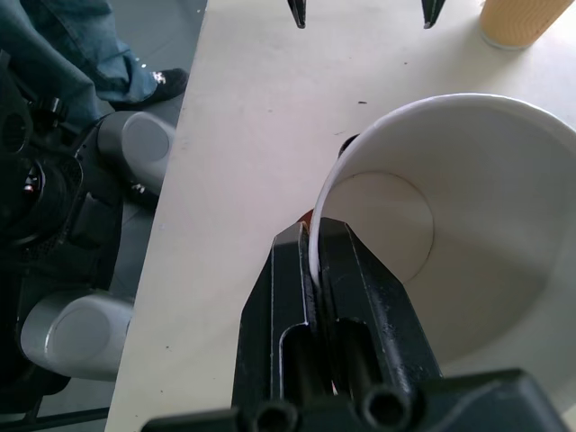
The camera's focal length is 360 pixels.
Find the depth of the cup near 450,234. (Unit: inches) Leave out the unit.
5.2
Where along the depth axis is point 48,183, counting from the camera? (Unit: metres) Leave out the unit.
0.342
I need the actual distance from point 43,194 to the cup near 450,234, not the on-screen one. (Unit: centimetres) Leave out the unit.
35.7
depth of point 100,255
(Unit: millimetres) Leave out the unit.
417
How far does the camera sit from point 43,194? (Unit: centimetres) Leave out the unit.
33.6
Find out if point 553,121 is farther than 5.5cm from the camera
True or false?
true
